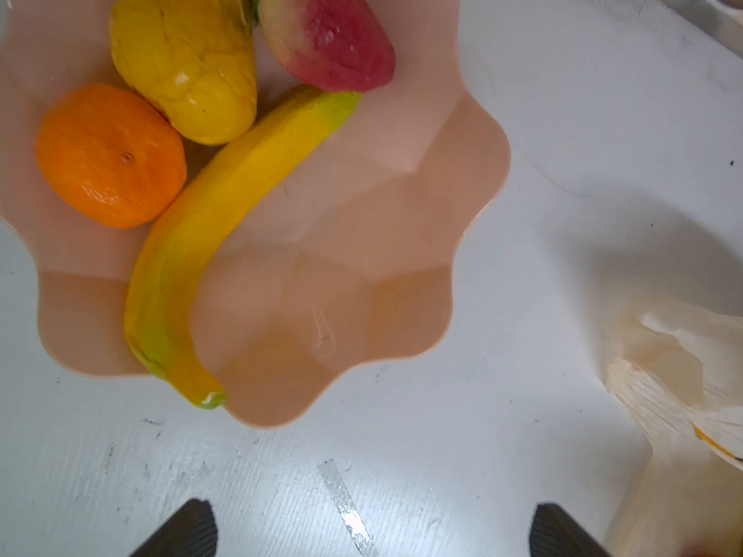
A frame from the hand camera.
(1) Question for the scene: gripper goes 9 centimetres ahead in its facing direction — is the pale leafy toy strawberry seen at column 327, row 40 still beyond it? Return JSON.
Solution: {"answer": true}
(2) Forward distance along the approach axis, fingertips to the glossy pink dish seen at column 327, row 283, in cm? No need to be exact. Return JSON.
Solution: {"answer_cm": 17}
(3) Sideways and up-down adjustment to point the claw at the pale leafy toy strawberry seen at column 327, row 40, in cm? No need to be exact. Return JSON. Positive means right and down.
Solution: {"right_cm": -2, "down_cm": -11}
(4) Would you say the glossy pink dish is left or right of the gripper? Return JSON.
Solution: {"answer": "left"}
